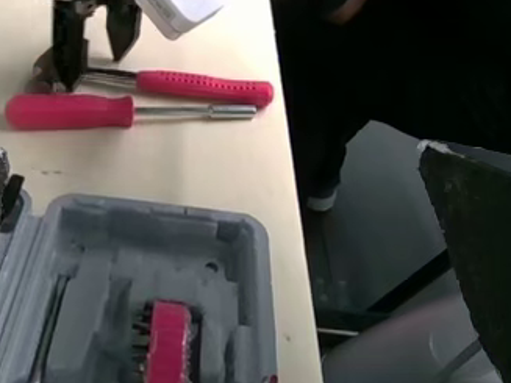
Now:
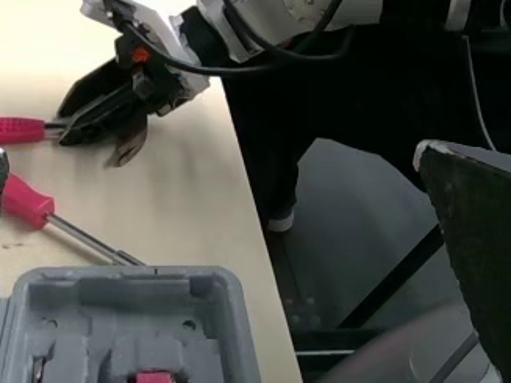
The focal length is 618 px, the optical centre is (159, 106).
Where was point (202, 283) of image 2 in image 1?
[229, 229]
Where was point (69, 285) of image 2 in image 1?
[100, 213]
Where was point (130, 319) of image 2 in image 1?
[155, 253]
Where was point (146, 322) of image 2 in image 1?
[170, 258]
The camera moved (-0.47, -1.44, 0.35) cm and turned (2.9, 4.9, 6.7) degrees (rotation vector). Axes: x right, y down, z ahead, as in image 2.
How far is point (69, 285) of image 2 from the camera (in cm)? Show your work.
In image 1: (100, 213)
Lens distortion: small
Without the rotation = (100, 213) rotated by (-2.9, -4.9, -6.7) degrees = (60, 256)
Shift in y = 256 - 285 = -29 px
Pixels from centre = 256 - 106 = 150 px
Depth = (focal length * move down - pixels from centre * move ahead) / shift = (618 * (-1.44) - 150 * 0.35) / (-29) = (-889.92 - 52.5) / (-29) = -942.42 / (-29) = 32.5 cm
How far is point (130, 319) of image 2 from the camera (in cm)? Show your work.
In image 1: (155, 253)
Lens distortion: small
Without the rotation = (155, 253) rotated by (-2.9, -4.9, -6.7) degrees = (121, 289)
Shift in y = 289 - 319 = -30 px
Pixels from centre = 289 - 106 = 183 px
Depth = (focal length * move down - pixels from centre * move ahead) / shift = (618 * (-1.44) - 183 * 0.35) / (-30) = (-889.92 - 64.05) / (-30) = -953.97 / (-30) = 31.8 cm
